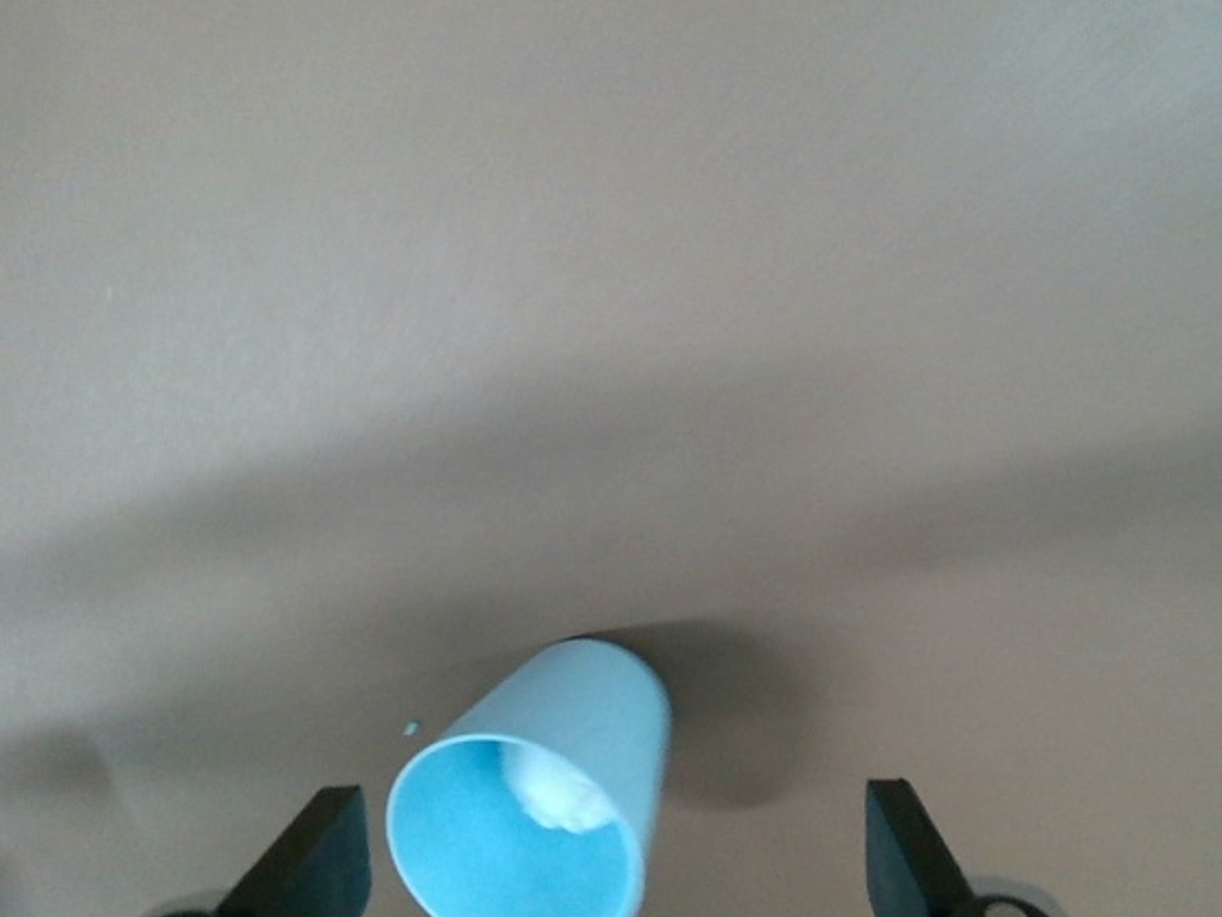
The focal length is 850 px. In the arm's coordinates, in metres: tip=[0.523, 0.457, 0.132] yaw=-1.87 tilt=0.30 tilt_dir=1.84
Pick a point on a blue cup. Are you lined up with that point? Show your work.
Blue cup: pixel (523, 819)
Going straight down, the gripper lands at: (737, 557)
Gap right in the picture ≈ -0.062 m
Gap up in the picture ≈ -0.078 m
Picture right, in the arm's axes = (cos(yaw), sin(yaw)) = (cos(-1.87), sin(-1.87)) = (-0.295, -0.956)
Picture up, in the arm's axes = (-sin(yaw), cos(yaw)) = (0.956, -0.295)
Move = gap right · picture right + gap up · picture up = -0.062 · (-0.295, -0.956) + (-0.078) · (0.956, -0.295) = (-0.056, 0.082) m
Target = tip + move = (0.523, 0.457) + (-0.056, 0.082) = (0.467, 0.539) m
Distance to move = √((-0.056)² + 0.082²) = 0.099 m
Lined up (within 0.02 m)? 0.099 ≥ 0.02, so no
